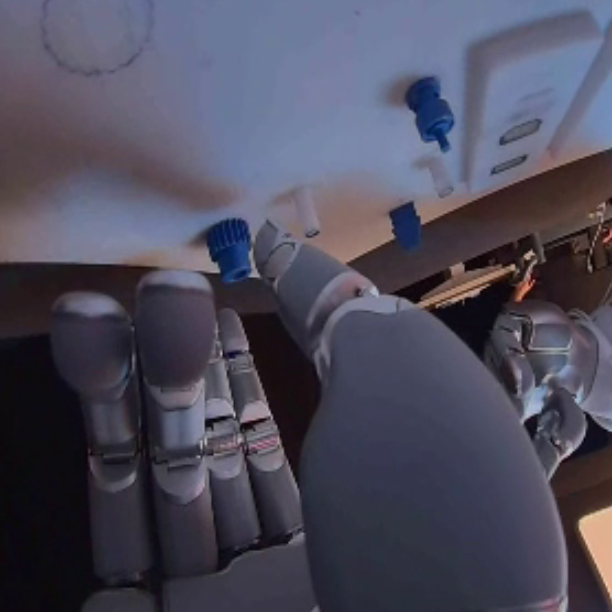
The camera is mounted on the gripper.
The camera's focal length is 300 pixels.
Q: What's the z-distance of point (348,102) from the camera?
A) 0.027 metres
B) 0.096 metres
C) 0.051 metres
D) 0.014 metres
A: B) 0.096 metres
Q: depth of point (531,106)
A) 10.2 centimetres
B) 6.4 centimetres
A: A) 10.2 centimetres
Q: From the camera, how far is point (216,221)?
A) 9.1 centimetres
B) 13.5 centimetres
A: B) 13.5 centimetres
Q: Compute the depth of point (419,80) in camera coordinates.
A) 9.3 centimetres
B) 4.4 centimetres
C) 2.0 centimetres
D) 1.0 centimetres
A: A) 9.3 centimetres
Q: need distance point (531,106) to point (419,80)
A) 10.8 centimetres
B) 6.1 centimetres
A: B) 6.1 centimetres
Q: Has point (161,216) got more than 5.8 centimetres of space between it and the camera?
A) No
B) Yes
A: B) Yes
